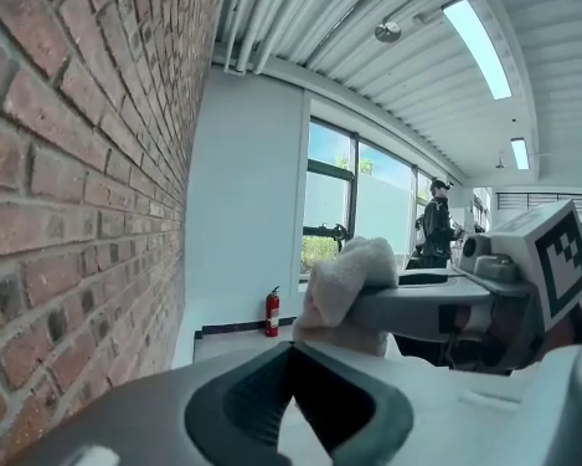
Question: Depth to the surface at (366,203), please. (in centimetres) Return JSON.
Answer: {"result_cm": 274.1}

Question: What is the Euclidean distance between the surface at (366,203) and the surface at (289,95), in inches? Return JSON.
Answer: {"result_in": 71.4}

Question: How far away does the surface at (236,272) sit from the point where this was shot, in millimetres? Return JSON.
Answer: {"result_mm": 1703}

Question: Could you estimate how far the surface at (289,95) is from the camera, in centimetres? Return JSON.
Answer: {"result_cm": 182.2}

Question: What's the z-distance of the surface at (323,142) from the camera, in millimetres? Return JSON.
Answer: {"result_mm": 2387}

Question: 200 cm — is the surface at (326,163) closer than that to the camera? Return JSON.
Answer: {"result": false}

